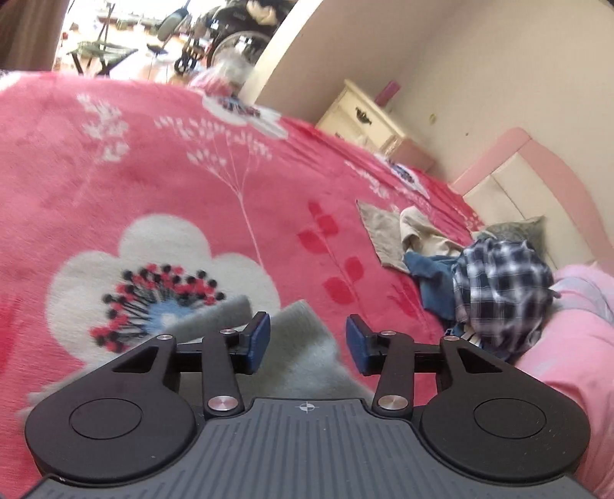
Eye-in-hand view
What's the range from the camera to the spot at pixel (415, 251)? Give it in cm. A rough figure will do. 57 centimetres
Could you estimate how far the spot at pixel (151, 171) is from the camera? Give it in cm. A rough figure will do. 32 centimetres
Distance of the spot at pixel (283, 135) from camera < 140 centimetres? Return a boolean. true
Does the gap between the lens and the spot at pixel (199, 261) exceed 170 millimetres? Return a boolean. true
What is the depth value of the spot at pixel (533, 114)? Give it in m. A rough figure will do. 0.97 metres
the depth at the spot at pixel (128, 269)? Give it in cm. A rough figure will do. 24 centimetres
